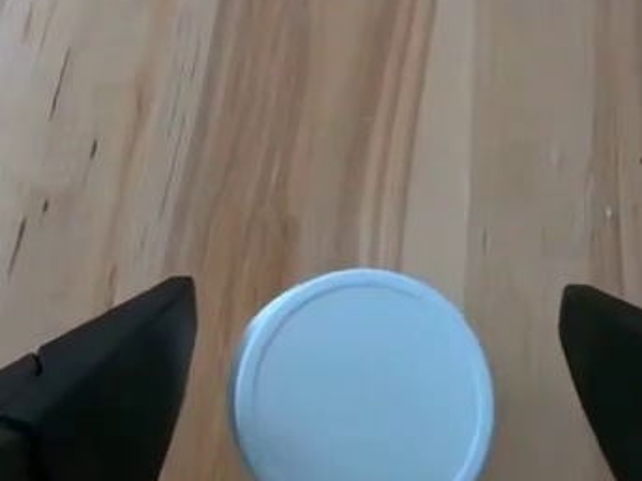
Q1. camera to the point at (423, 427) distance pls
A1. Around 8 cm

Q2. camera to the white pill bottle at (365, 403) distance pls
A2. Around 8 cm

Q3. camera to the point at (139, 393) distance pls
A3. Around 8 cm

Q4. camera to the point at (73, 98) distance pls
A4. Around 16 cm

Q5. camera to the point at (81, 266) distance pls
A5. Around 15 cm

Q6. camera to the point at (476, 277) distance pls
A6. Around 16 cm

